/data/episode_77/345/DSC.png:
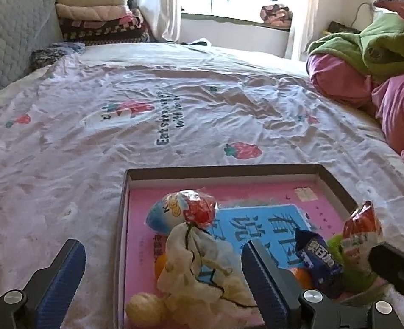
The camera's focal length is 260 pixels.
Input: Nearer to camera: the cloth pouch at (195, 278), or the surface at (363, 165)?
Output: the cloth pouch at (195, 278)
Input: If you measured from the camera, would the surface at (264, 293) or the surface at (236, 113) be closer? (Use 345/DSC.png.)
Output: the surface at (264, 293)
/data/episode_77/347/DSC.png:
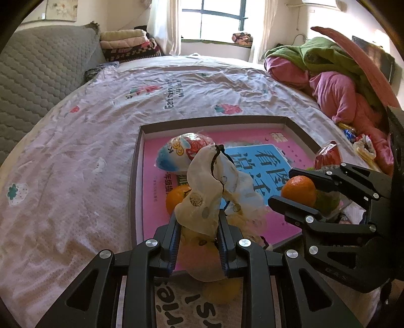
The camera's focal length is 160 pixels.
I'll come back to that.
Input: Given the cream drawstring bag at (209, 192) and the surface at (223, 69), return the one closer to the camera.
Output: the cream drawstring bag at (209, 192)
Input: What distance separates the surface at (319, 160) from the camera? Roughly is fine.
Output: about 6 in
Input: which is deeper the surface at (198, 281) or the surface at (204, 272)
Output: the surface at (198, 281)
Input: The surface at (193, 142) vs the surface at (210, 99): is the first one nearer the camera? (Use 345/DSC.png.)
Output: yep
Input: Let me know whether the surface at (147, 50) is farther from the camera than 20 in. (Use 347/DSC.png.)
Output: yep
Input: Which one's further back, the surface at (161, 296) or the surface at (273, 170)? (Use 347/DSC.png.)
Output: the surface at (273, 170)
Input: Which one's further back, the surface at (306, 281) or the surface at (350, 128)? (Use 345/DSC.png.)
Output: the surface at (350, 128)
